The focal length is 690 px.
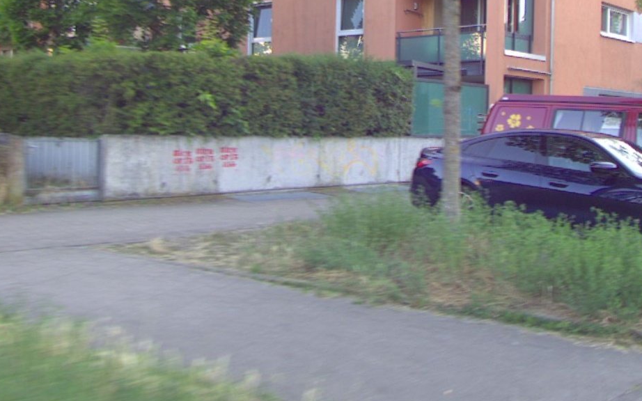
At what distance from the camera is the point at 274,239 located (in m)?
7.85

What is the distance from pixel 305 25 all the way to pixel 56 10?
292 inches

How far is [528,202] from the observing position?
871 cm

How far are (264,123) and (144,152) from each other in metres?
2.63

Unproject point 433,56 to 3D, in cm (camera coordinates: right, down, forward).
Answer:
(305, -378, 1887)

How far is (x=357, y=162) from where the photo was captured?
47.2 feet

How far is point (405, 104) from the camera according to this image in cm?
1529

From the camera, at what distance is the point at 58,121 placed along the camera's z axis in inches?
433

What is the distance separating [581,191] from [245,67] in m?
5.88

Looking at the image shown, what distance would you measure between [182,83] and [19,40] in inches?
366

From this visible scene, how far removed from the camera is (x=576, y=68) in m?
20.8

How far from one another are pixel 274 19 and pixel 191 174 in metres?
11.5

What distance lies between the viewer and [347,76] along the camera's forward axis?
13625 mm

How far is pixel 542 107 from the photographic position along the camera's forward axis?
1153 centimetres

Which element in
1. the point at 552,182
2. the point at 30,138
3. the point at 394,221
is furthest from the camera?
the point at 30,138

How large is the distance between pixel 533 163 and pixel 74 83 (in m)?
6.87

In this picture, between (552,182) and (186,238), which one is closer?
(186,238)

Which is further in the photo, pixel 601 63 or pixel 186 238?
pixel 601 63

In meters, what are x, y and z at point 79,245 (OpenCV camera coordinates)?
(-2.47, 0.44, 6.95)

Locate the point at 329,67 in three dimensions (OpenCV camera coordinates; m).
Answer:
(0.14, -2.45, 13.18)

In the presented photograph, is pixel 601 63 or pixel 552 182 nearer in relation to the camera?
pixel 552 182

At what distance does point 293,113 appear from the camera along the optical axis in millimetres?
12740

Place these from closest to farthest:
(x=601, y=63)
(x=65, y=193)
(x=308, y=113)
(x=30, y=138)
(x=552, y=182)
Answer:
1. (x=552, y=182)
2. (x=65, y=193)
3. (x=30, y=138)
4. (x=308, y=113)
5. (x=601, y=63)
